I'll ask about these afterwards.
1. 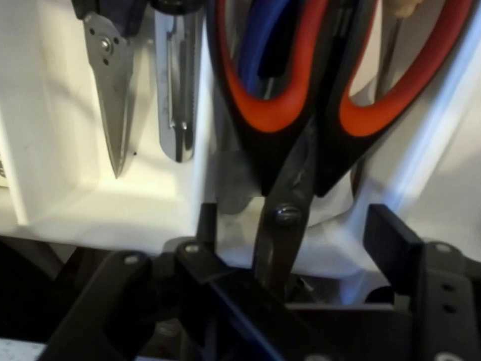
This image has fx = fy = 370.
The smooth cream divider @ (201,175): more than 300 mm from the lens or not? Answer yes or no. No
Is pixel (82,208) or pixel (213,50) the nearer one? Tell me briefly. That would be pixel (213,50).
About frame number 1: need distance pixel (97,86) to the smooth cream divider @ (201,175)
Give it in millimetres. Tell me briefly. My estimate is 69 mm.
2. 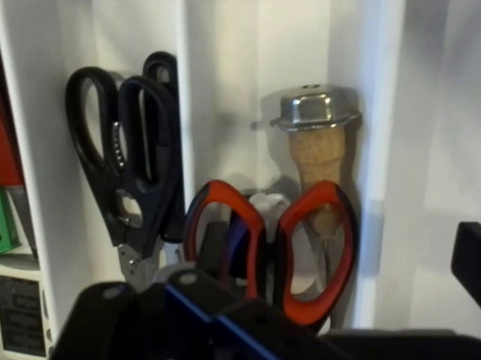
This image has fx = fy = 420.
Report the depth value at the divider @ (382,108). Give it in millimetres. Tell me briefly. Around 193 mm.
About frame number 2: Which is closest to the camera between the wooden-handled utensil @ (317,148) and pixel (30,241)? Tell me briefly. I'd say the wooden-handled utensil @ (317,148).
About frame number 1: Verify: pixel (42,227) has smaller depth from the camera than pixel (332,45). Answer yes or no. No
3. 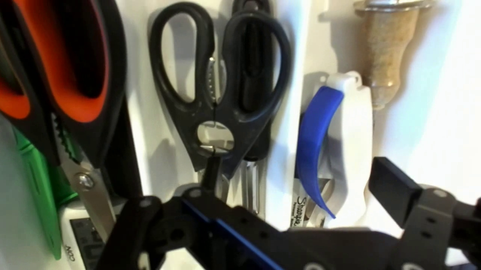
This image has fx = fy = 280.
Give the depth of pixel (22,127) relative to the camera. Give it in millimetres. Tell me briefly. It's 148 mm away.
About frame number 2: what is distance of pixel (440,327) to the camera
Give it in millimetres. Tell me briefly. It's about 261 mm away.
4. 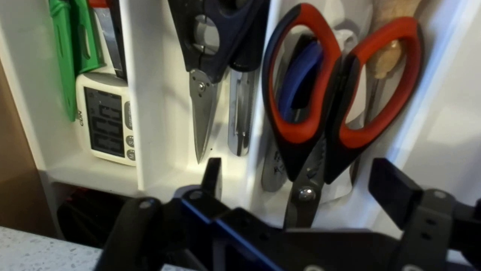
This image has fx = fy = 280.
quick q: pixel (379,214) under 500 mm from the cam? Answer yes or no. Yes
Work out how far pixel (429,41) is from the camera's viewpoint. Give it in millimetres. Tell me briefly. 158 mm, roughly.
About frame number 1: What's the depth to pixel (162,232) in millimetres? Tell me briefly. Its depth is about 213 mm.
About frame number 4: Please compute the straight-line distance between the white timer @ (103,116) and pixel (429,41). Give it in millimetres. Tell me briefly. Just about 245 mm.
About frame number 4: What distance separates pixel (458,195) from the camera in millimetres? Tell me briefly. 230 mm.
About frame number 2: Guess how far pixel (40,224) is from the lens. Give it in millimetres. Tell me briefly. 244 mm.
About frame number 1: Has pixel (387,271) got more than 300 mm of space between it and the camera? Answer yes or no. No
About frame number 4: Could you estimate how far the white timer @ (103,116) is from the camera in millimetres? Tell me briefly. It's 241 mm away.
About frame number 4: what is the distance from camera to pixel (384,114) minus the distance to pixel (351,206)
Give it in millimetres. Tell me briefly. Around -55 mm, I think.
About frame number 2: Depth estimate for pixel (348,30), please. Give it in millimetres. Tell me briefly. Around 223 mm.
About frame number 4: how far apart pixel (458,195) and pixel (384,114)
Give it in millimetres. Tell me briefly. Best guess: 123 mm.
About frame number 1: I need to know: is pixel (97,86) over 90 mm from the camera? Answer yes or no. Yes
